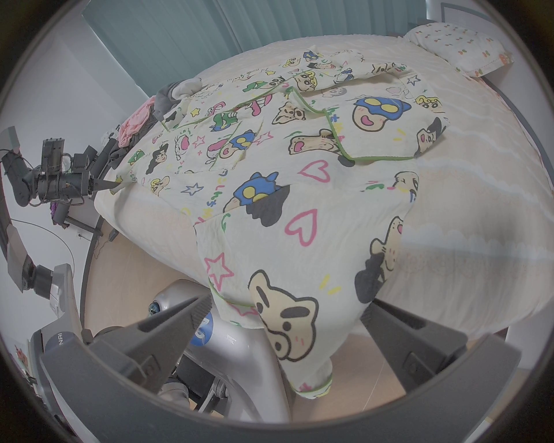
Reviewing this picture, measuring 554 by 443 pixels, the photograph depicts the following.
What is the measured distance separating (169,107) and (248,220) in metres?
0.62

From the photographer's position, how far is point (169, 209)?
0.543ft

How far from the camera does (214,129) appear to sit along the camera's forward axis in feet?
0.64

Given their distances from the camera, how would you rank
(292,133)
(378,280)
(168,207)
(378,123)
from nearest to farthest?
(378,280) → (378,123) → (292,133) → (168,207)

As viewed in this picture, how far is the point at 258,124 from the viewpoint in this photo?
16.5 cm

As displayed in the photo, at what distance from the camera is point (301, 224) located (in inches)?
3.72

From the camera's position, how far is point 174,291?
0.33 m

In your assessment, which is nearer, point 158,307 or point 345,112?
point 345,112

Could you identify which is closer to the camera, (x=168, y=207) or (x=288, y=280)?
(x=288, y=280)

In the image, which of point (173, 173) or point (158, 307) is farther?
point (158, 307)

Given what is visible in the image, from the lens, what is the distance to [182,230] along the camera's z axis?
14.9 centimetres

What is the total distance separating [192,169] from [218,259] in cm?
12.7

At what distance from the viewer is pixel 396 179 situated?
0.292ft

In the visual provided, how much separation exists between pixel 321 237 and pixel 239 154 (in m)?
0.12

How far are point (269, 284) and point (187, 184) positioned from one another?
0.14m

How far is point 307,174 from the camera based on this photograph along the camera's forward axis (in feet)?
0.36

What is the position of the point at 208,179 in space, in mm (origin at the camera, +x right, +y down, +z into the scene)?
(-68, -42, 138)

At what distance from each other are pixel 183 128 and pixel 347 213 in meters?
0.34

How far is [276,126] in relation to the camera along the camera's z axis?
0.15 meters

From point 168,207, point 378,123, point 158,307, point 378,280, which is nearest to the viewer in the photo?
point 378,280

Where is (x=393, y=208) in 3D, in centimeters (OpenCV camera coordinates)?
(7.5, -0.9, 8.1)

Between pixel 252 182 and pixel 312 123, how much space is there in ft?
0.29

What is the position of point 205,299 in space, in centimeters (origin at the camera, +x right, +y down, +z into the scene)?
(-4.5, 4.9, 8.3)
